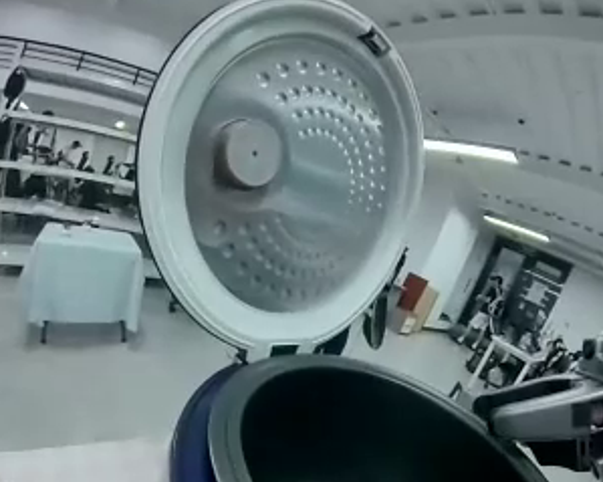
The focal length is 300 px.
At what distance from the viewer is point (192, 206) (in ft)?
0.61

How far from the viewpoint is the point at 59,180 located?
2857mm

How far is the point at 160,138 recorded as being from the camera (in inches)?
6.07

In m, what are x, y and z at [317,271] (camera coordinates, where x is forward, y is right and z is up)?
(0.274, 0.014, -0.026)

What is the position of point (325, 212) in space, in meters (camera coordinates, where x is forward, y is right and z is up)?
(0.266, 0.020, 0.024)

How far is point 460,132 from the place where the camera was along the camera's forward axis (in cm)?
368.6

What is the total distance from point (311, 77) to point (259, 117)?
5.4 centimetres

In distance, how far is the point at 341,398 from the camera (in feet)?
0.79

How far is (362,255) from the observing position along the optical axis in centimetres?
31.4

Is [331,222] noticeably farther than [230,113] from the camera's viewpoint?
Yes

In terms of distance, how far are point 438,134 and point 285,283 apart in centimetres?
437.4

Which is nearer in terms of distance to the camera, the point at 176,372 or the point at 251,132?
the point at 251,132

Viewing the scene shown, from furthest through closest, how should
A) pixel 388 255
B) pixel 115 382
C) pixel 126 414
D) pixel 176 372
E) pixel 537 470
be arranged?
pixel 176 372, pixel 115 382, pixel 126 414, pixel 388 255, pixel 537 470

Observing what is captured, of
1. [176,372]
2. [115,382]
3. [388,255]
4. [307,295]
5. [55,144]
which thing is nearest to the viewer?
[307,295]

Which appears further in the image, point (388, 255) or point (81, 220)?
point (81, 220)

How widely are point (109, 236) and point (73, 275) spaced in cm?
43.0

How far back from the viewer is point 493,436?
0.625 ft

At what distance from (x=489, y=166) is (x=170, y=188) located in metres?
4.52

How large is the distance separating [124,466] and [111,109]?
11.160 ft

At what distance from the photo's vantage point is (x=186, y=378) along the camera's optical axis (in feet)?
5.65

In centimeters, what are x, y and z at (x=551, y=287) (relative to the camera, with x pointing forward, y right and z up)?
(425.4, 412.4, -47.4)

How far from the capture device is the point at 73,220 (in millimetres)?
2617

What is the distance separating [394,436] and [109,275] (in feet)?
6.36
